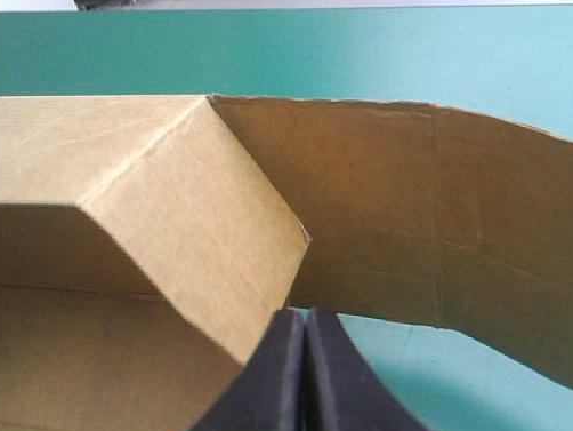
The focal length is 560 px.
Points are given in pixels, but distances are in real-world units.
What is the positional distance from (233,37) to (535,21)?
1.080ft

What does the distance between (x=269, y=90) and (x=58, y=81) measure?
259mm

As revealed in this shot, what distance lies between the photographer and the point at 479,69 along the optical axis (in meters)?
0.56

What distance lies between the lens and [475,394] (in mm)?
371

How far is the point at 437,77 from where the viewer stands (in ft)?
1.83

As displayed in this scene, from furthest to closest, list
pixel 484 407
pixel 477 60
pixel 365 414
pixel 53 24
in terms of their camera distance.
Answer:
pixel 53 24 → pixel 477 60 → pixel 484 407 → pixel 365 414

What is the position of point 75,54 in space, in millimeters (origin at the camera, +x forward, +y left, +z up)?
(683, 254, 194)

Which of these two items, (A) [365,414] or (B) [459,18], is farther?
(B) [459,18]

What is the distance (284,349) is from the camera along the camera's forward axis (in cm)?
10.1

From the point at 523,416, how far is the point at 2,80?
65.3 cm

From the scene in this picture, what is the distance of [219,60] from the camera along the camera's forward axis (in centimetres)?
62.8

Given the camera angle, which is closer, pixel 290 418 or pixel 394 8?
pixel 290 418

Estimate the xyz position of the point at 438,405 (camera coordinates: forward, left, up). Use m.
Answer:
(0.371, -0.099, -0.123)

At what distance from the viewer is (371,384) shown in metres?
0.09

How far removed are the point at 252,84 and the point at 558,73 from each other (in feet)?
0.99

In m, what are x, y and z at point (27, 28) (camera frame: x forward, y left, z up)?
(0.745, 0.339, 0.246)

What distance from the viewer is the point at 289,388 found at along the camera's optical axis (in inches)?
3.56

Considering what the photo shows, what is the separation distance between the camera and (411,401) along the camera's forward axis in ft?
1.23

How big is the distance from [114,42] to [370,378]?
673 millimetres

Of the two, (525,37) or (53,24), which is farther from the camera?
(53,24)

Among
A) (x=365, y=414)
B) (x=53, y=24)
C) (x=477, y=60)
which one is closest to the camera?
(x=365, y=414)

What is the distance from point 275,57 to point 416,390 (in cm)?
38.5

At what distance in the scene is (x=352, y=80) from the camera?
572 millimetres
